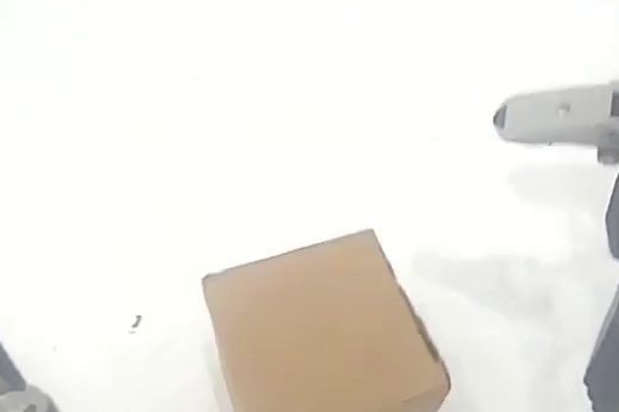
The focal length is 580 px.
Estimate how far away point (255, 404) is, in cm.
21.8
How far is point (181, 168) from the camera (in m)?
0.39
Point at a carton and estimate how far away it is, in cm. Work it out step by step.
Position in the image: (320, 355)
Endpoints: (229, 394), (428, 337)
Apparent size = sqrt((428 - 229)^2 + (394 - 337)^2) = 207 px
Real size: about 8.3 cm
Distance from the camera = focal length * real size / apparent size = 580 * 8.3 / 207 = 23.3 cm
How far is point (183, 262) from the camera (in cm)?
34.5
